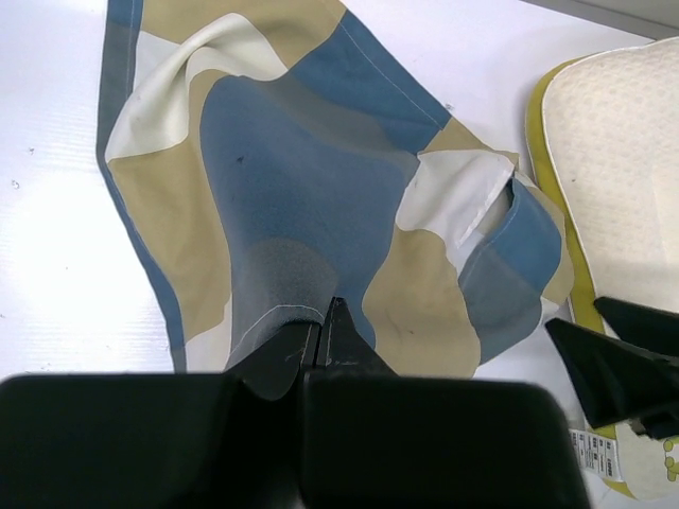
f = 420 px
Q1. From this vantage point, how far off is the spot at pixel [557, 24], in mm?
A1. 512 mm

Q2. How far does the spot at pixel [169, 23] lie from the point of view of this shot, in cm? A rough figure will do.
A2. 38 cm

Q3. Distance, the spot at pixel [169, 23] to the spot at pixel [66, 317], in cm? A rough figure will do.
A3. 28 cm

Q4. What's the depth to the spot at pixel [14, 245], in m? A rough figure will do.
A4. 0.36 m

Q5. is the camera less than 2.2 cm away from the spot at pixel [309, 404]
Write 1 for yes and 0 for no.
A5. 0

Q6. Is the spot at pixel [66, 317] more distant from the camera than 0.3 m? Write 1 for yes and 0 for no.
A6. 1

